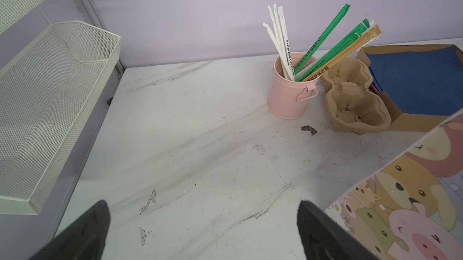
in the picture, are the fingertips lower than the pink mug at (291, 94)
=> Yes.
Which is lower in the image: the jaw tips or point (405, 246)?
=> Point (405, 246) is lower in the image.
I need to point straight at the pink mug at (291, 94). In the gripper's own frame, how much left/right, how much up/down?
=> Go 7.3 inches right and 2.8 inches down.
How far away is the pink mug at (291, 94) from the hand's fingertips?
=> Close to 14.1 inches.
